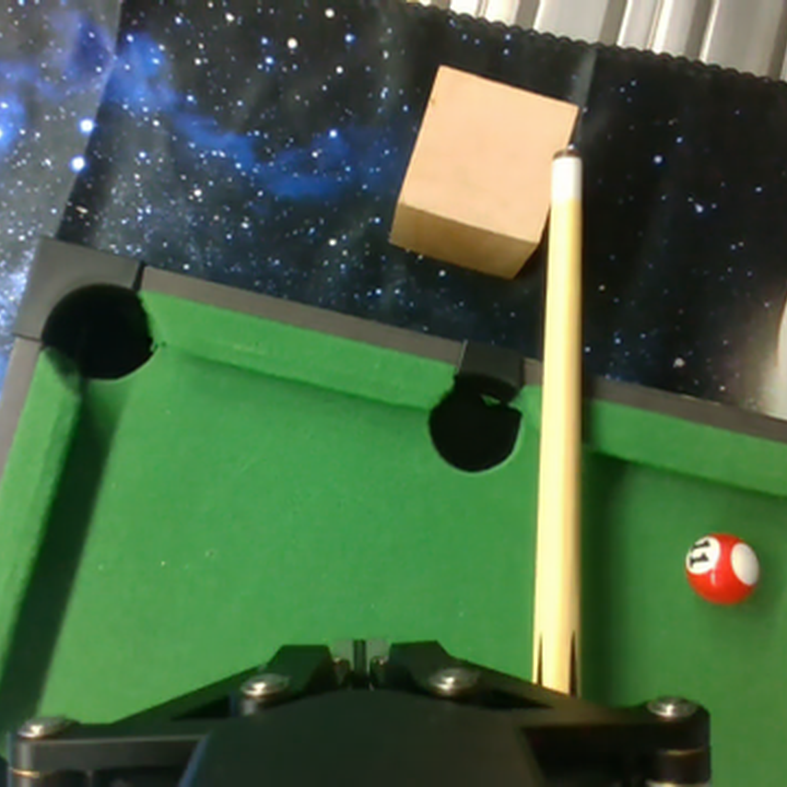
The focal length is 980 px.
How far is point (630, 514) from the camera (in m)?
0.373
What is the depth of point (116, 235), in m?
0.434
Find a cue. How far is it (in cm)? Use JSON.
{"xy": [558, 482], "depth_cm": 34.5}
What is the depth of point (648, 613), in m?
0.369
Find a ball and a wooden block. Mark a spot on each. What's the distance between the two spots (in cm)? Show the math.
Ball: at (724, 567), depth ≈ 34.8 cm
Wooden block: at (495, 130), depth ≈ 38.6 cm
Offset across the image ≈ 18.0 cm
Depth offset = 38.6 - 34.8 = 3.8 cm
Distance = √(offset across the image² + depth offset²) = √(18.0² + 3.8²) = 18.4 cm
